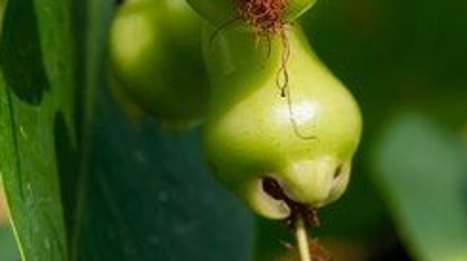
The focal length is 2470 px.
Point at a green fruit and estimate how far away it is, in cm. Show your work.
Location: (277, 122)
Edges: (237, 29), (313, 208)
Size in the image = √((313 - 237)² + (208 - 29)²) = 194 px
Actual size ≈ 3.0 cm
Distance from the camera = focal length · actual size / size in the image = 2470 · 3.0 / 194 = 38.2 cm
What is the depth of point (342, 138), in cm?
38.0
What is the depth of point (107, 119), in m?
0.436
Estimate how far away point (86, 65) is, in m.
0.440
